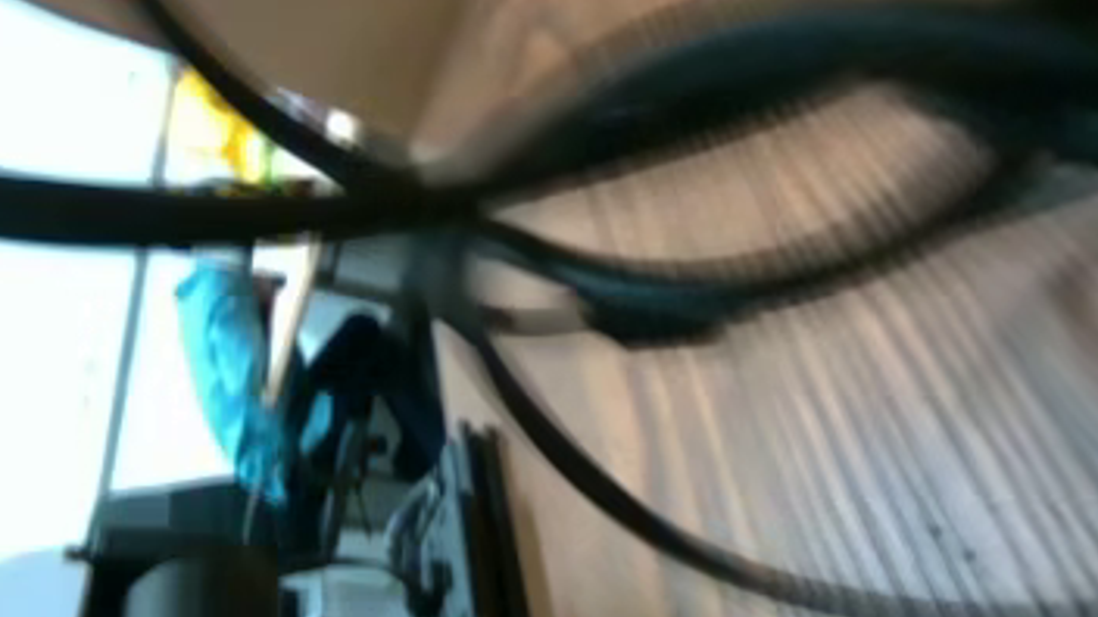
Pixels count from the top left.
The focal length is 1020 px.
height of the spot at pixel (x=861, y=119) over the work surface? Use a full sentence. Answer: Measured up from the work surface, the spot at pixel (x=861, y=119) is at 0.0 inches.
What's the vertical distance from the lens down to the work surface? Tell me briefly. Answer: The lens's height over the work surface is 6.4 inches.
